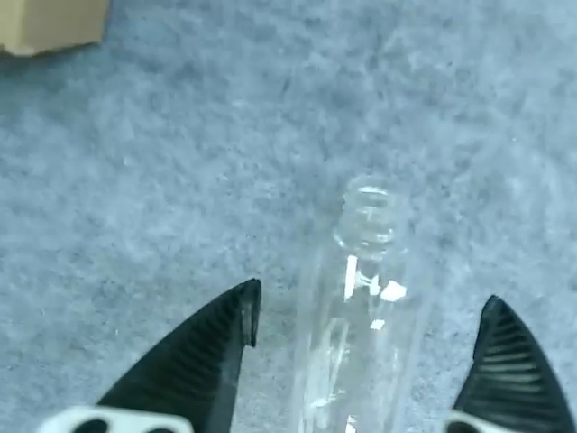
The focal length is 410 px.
**Question:** What distance is point (450,162) from the camera at? Answer in a sentence.
**Answer:** The distance from the camera to point (450,162) is 0.130 m.

**Question:** What distance is point (145,176) from the camera at? Answer in a sentence.
**Answer:** The distance from the camera to point (145,176) is 0.138 m.

**Question:** What distance is point (155,271) from the camera at? Answer in a sentence.
**Answer:** The distance from the camera to point (155,271) is 0.154 m.

**Question:** What distance is point (260,35) from the camera at? Answer in a sentence.
**Answer:** The distance from the camera to point (260,35) is 0.118 m.

**Question:** What distance is point (22,336) from the camera at? Answer in a sentence.
**Answer:** The distance from the camera to point (22,336) is 0.173 m.

**Question:** What distance is point (443,400) from the camera at? Answer in a sentence.
**Answer:** The distance from the camera to point (443,400) is 0.174 m.

